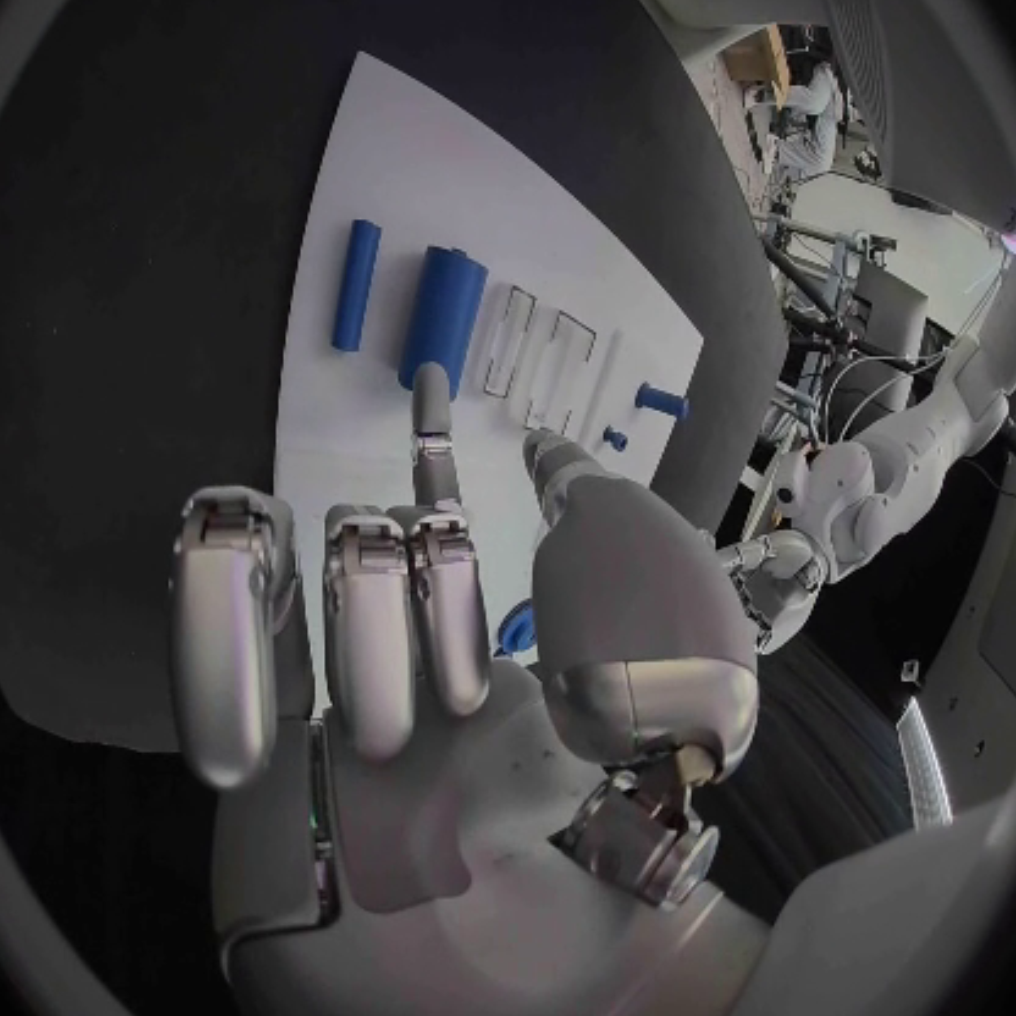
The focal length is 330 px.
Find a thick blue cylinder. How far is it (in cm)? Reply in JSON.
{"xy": [448, 301], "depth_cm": 14.5}
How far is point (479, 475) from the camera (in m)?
0.233
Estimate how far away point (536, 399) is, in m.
0.231
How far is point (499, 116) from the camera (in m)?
0.146
